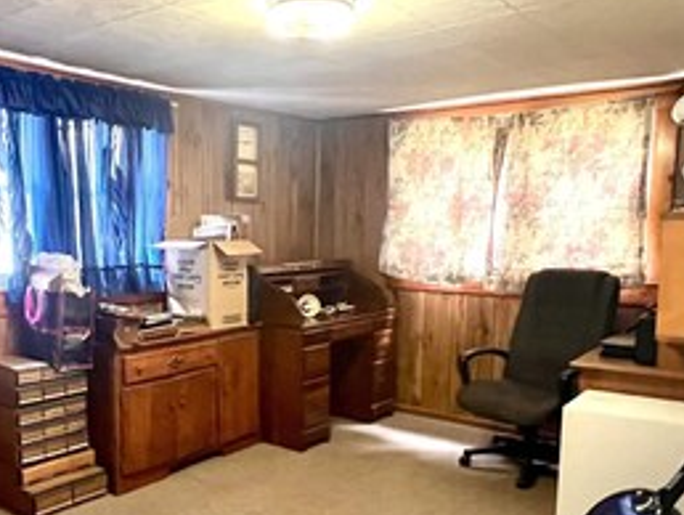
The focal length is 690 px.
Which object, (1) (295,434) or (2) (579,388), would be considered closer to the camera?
(2) (579,388)

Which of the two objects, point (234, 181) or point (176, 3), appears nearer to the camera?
point (176, 3)

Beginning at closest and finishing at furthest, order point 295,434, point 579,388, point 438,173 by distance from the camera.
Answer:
1. point 579,388
2. point 295,434
3. point 438,173

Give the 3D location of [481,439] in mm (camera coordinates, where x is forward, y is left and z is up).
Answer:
(4529, -839, -1171)

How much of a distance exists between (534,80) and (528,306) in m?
1.24

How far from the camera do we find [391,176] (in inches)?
200

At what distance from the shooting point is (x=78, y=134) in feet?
11.4

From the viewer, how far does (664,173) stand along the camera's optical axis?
13.8ft

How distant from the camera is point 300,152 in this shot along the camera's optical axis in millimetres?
5236

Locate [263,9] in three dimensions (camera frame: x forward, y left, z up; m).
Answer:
(2.64, 0.31, 0.90)

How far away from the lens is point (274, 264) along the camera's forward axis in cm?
501

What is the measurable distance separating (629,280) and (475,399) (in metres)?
1.24

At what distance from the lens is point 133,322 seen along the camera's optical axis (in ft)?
11.0

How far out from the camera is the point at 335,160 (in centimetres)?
534

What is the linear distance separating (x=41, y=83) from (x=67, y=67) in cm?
18

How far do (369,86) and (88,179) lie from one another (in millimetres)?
1683

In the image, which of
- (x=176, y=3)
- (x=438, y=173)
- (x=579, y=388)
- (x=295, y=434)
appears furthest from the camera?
(x=438, y=173)

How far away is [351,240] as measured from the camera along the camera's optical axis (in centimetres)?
528

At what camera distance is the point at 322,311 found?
14.9 feet

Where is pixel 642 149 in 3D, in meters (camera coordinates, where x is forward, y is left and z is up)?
(4.28, -1.60, 0.56)

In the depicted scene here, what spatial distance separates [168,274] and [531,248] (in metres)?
2.24

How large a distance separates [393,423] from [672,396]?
7.01 feet
